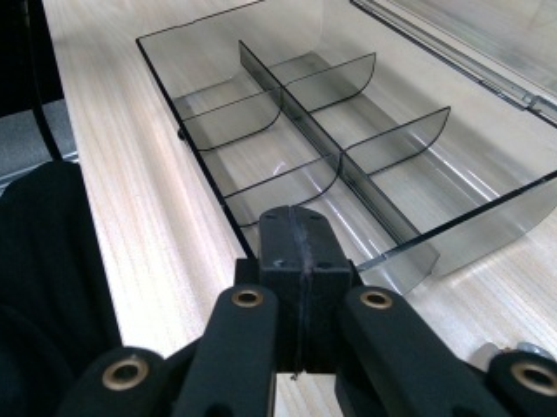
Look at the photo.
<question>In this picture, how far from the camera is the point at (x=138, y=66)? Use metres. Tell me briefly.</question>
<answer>The depth of the point at (x=138, y=66) is 0.275 meters.</answer>
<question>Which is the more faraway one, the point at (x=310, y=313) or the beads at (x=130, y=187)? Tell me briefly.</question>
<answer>I can't find the beads in this picture.</answer>
